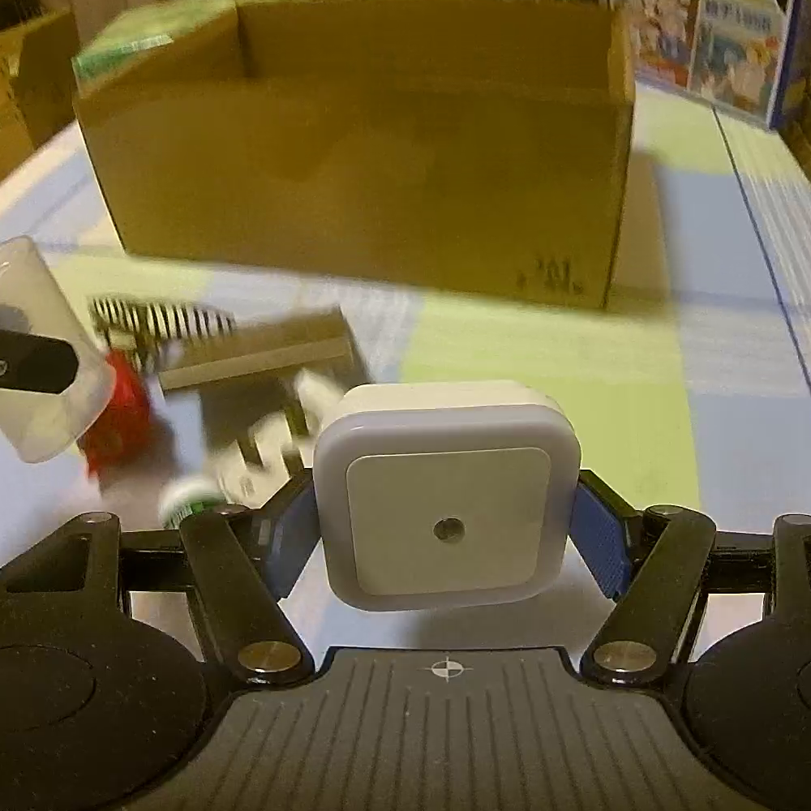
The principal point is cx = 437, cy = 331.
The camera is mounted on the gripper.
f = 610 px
Query: From the gripper camera's point of view, where exactly is the white square night-light plug? Please answer with x, y, z in inches using the axes x forward, y left, z up.
Result: (4.9, 0.0, -1.2)
